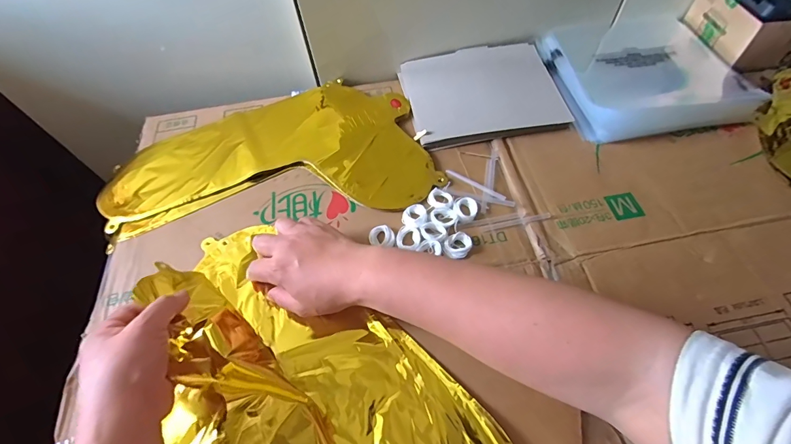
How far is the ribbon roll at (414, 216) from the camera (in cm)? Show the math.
Opposite edges: (402, 215), (427, 215)
Physical size: about 2.9 cm
Size in the image = 427 - 402 = 25 px
Focal length: about 380 px
Depth = focal length * physical size / size in the image = 380 * 2.9 / 25 = 44.1 cm
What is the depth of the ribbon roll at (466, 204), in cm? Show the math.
Opposite edges: (452, 209), (479, 209)
Physical size: about 3.0 cm
Size in the image = 479 - 452 = 27 px
Depth = focal length * physical size / size in the image = 380 * 3.0 / 27 = 42.2 cm
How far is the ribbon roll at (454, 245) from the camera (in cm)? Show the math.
Opposite edges: (443, 245), (473, 245)
Physical size: about 3.2 cm
Size in the image = 473 - 443 = 30 px
Depth = focal length * physical size / size in the image = 380 * 3.2 / 30 = 40.5 cm
